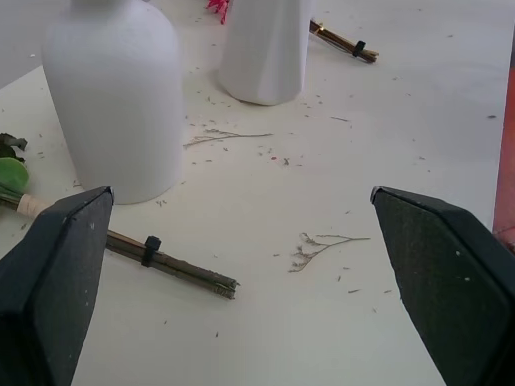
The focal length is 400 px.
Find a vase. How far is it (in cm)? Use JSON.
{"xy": [110, 47], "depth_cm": 18.5}
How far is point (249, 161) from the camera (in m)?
0.291
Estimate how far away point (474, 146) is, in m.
0.306
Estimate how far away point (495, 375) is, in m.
0.063
